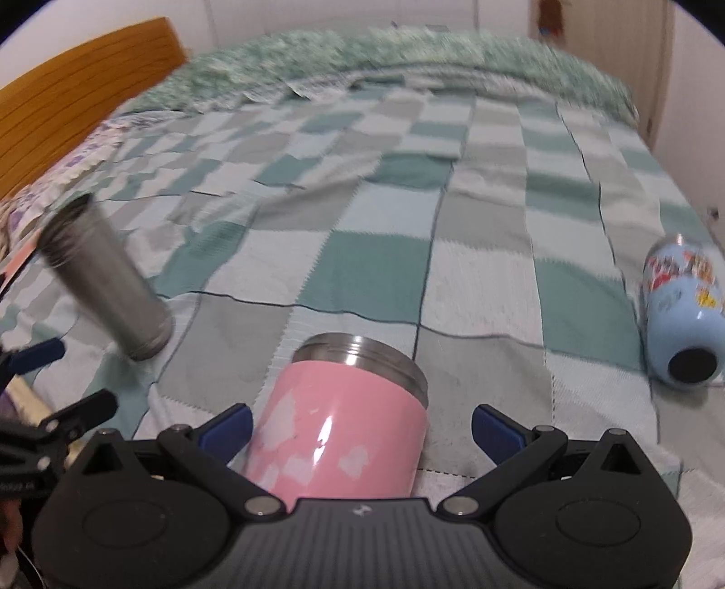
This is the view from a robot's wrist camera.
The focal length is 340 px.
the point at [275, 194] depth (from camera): 38.3 centimetres
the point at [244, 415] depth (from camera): 12.9 centimetres
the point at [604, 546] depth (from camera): 3.7 centimetres
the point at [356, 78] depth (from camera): 70.0 centimetres
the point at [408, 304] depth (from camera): 26.7 centimetres
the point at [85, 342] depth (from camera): 28.0 centimetres
